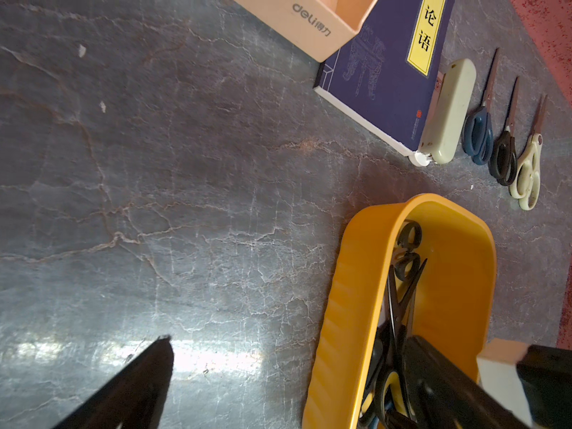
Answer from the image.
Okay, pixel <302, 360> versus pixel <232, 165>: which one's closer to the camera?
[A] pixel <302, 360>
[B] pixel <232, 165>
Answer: [B] pixel <232, 165>
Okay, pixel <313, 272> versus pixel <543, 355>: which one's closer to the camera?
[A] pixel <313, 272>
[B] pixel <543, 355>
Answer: [B] pixel <543, 355>
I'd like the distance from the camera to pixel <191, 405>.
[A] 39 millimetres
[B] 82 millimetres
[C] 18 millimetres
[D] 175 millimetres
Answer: [D] 175 millimetres
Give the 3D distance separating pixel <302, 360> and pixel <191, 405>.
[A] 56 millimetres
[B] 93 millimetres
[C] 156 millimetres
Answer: [B] 93 millimetres
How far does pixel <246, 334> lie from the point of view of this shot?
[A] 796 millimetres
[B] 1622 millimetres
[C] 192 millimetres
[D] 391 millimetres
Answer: [C] 192 millimetres
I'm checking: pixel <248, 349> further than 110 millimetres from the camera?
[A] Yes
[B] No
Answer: [A] Yes
